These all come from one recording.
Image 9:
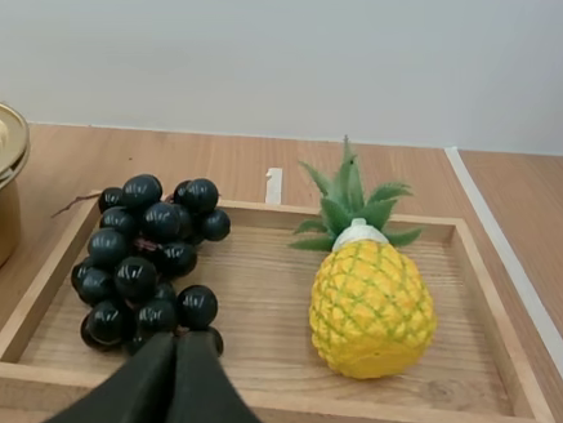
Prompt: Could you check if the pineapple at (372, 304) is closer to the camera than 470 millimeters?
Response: yes

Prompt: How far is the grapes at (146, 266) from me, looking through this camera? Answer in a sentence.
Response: It's 237 millimeters away.

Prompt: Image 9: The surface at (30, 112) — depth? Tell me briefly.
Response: Somewhere near 480 millimeters.

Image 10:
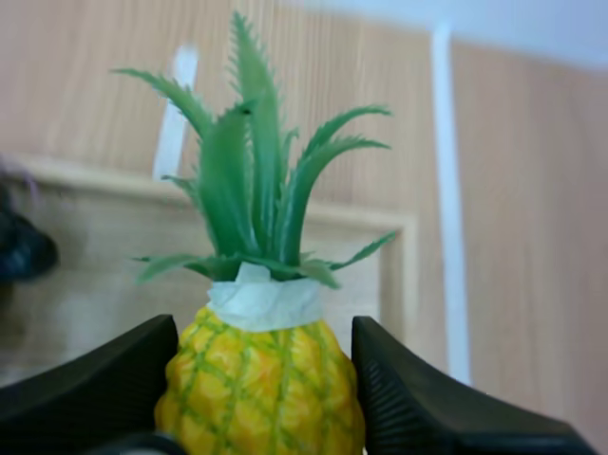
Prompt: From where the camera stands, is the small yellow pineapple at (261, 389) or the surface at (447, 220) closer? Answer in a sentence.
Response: The small yellow pineapple at (261, 389) is in front.

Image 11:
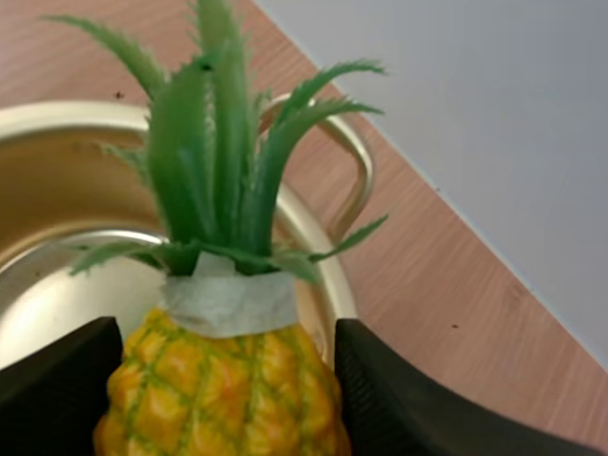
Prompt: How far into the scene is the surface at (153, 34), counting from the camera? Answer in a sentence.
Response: It's roughly 258 millimeters from the lens.

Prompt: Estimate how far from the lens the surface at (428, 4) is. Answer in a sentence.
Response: The depth is 221 millimeters.

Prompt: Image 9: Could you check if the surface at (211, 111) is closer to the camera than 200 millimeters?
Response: no

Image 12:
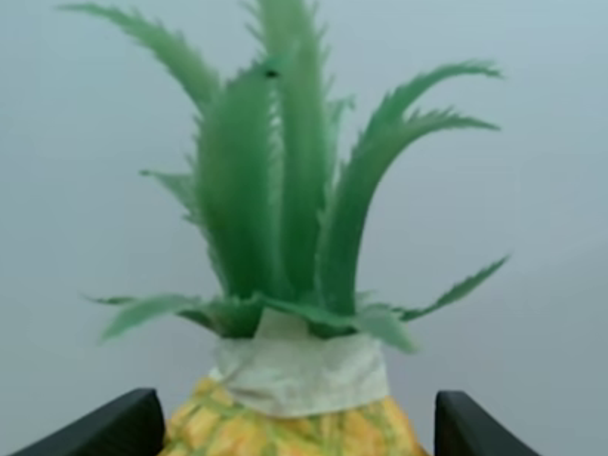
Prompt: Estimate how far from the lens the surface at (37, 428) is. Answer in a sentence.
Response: It's about 435 millimeters away.

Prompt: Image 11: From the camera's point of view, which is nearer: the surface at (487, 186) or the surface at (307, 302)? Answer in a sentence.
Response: The closer one is the surface at (307, 302).

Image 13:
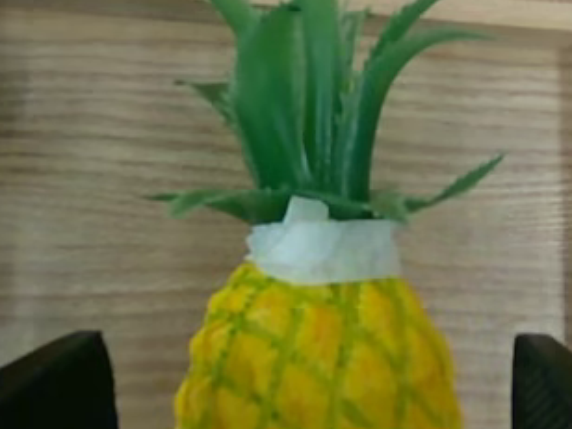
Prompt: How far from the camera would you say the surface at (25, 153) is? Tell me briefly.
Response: Roughly 194 millimeters from the viewpoint.

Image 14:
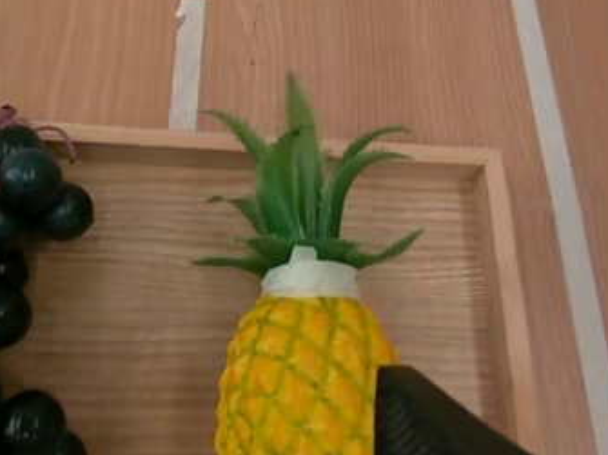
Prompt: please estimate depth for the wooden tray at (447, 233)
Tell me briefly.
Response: Close to 285 millimeters.

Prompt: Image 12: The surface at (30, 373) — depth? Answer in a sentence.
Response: That's 426 millimeters.

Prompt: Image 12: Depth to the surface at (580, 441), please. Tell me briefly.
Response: 337 millimeters.

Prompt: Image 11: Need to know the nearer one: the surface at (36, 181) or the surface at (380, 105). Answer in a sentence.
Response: The surface at (36, 181) is nearer.

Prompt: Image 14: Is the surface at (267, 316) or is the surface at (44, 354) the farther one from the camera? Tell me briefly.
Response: Farther: the surface at (44, 354)

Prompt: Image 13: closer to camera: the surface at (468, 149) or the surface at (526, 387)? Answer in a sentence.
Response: The surface at (526, 387) is closer to the camera.

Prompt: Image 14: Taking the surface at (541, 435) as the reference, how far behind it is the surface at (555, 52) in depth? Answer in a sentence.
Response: The gap is 77 millimeters.

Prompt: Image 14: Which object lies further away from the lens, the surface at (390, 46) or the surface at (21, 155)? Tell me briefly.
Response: The surface at (390, 46), by depth.

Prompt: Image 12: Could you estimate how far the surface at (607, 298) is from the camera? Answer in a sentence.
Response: It's about 318 millimeters away.

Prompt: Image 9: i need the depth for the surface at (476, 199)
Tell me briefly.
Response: Depth: 418 millimeters.

